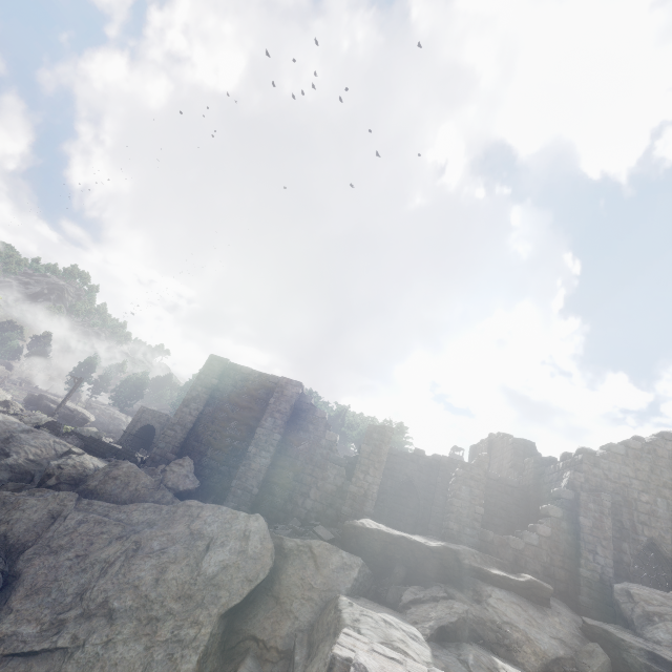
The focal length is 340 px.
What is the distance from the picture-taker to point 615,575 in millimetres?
13992

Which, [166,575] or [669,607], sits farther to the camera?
[669,607]

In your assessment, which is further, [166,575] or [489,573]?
[489,573]

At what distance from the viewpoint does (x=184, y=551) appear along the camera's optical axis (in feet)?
35.4

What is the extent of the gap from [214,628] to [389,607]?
5310mm

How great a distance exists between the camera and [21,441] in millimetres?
17938

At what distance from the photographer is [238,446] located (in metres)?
17.3

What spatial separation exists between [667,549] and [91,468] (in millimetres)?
25725

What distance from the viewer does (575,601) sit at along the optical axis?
13602mm

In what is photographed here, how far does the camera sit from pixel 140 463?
18.2 metres

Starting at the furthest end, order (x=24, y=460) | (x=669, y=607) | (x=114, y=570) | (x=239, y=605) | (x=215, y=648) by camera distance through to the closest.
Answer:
(x=24, y=460) → (x=669, y=607) → (x=114, y=570) → (x=239, y=605) → (x=215, y=648)

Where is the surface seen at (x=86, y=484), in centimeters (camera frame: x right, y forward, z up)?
(-1069, 1440, -637)

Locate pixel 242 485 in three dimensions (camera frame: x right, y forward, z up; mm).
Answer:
(-4492, 16062, -7153)

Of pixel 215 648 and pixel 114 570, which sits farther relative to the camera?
pixel 114 570

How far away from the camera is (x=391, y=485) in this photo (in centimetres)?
2066

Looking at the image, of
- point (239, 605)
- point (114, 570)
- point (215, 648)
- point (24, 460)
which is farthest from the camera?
point (24, 460)

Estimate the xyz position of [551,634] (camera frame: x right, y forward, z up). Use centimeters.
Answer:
(667, 1039, -924)

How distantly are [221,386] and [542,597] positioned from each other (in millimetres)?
16837

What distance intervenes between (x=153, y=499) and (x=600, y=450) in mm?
20940

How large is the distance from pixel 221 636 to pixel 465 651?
20.6 ft

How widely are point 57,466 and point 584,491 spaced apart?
2395 centimetres

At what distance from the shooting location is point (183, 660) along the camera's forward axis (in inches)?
325

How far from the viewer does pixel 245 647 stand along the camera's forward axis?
9.03 metres
